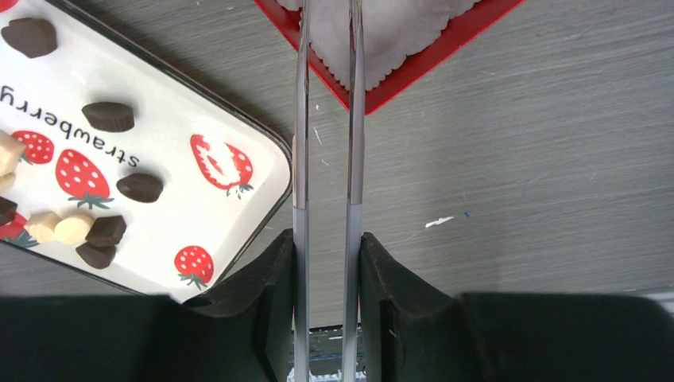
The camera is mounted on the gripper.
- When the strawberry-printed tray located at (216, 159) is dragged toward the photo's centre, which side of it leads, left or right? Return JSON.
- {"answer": "right"}
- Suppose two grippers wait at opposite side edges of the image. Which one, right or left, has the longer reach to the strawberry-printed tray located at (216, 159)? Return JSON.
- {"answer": "right"}
